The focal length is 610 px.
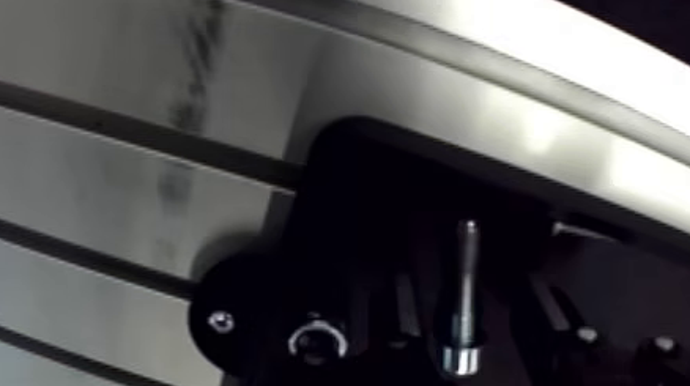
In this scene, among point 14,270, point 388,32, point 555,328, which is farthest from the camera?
point 14,270

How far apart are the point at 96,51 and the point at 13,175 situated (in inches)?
2.14

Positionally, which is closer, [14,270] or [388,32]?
[388,32]

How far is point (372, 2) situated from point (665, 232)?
111 mm

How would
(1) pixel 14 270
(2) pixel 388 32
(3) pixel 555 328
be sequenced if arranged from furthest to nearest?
1. (1) pixel 14 270
2. (2) pixel 388 32
3. (3) pixel 555 328

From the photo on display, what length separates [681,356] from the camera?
12.1cm

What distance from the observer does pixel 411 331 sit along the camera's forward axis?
0.140 meters

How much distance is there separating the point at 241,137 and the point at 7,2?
0.085m

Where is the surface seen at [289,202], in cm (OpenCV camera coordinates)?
(-1.7, 0.3, 18.1)

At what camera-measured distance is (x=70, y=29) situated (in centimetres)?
15.9

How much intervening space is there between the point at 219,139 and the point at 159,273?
55 millimetres

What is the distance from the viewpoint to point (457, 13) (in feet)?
0.511

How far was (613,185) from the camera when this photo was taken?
6.82 inches

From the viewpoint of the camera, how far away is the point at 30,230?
0.191 m

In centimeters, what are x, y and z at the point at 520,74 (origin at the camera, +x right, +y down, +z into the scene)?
(5.0, -3.4, 16.6)

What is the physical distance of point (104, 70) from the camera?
16.4 cm

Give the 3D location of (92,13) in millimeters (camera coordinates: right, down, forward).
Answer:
(-72, -52, 157)

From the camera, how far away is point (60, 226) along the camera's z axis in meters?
0.186

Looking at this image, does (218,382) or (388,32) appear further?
(218,382)

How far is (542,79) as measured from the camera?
0.166m

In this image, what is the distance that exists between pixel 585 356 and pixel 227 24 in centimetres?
12.3

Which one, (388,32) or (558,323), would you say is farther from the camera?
(388,32)
